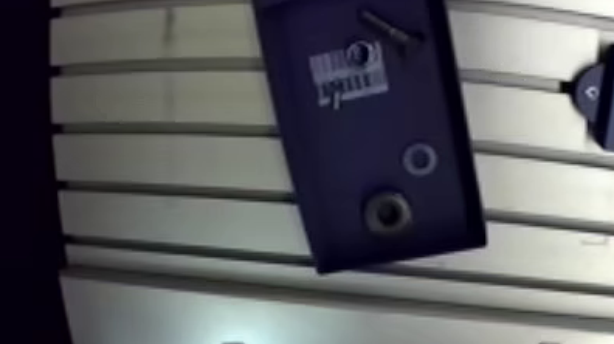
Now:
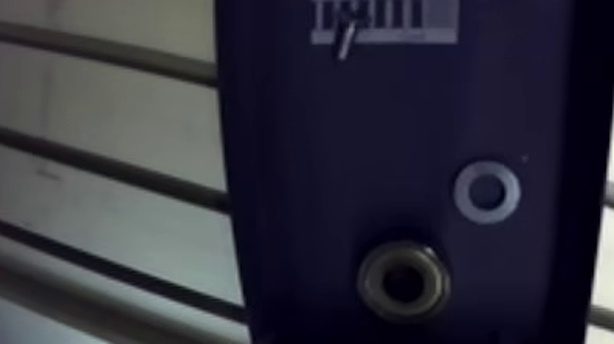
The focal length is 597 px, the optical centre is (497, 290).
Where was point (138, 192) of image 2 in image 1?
[238, 202]
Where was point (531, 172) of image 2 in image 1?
[439, 144]
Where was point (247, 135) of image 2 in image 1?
[297, 155]
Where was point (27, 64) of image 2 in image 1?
[157, 143]
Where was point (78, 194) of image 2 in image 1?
[199, 212]
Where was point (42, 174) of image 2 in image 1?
[174, 205]
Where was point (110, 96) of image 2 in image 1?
[214, 152]
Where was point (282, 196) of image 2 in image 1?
[320, 184]
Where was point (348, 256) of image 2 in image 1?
[359, 209]
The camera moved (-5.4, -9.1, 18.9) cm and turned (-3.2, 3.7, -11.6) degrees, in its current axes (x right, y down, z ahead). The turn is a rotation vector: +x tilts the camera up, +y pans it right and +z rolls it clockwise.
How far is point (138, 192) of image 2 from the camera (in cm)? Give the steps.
Same point in image 1: (238, 202)
Lens distortion: too large to triangulate
Depth ≈ 21.7 cm
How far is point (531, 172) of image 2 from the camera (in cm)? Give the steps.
Same point in image 1: (439, 144)
Lens distortion: small
Without the rotation = (439, 144) rotated by (3.2, -3.7, 11.6) degrees = (434, 94)
Parallax in x = 434 − 531 = -97 px
Pixels from centre = 434 − 497 = -63 px
Depth = (focal length × move right − pixels from centre × move ahead) / parallax = (597 × (-5.4) − (-63) × 18.9) / (-97) = (-3223.8 − (-1190.7)) / (-97) = -2033.1 / (-97) = 21.0 cm
